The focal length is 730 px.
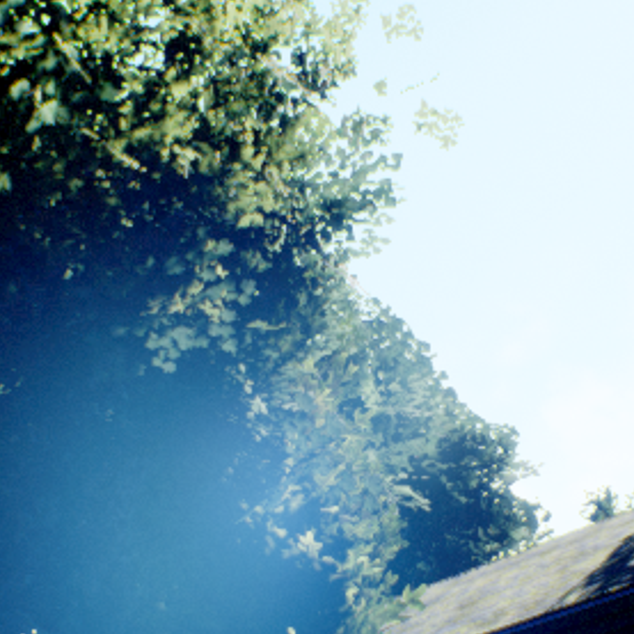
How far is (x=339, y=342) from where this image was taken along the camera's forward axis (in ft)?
60.7

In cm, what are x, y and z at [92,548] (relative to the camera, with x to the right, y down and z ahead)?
(-429, 446, 1373)

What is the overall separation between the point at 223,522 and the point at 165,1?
32.7 ft

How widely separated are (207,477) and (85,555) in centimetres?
284

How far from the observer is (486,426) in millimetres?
29480

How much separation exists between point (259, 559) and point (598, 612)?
252 inches

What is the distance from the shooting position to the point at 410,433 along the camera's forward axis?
28.9 m

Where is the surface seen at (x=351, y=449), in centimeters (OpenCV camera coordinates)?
(81, 308, 1648)

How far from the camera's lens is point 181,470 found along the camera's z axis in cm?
1475

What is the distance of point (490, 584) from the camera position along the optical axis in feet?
46.2

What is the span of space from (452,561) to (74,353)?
79.9ft

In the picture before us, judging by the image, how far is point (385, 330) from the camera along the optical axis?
25.0m

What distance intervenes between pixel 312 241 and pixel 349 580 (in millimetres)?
8246

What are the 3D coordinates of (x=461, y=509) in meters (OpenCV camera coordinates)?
(5.53, 7.35, 26.82)

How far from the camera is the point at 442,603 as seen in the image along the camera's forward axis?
14.5 metres

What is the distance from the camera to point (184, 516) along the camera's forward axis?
15.2m

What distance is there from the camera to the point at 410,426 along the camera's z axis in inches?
1116
